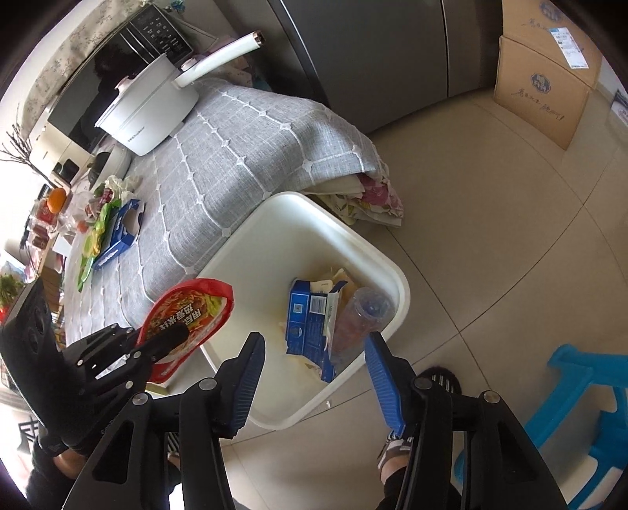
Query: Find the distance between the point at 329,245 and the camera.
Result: ~349 mm.
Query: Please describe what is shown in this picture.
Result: A black gripper holds a red packet near a white bin containing discarded packaging, beside a table covered with a grey and white cloth on a tiled floor.
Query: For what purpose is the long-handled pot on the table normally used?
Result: Cooking food.
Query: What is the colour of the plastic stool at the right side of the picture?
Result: The plastic stool is blue.
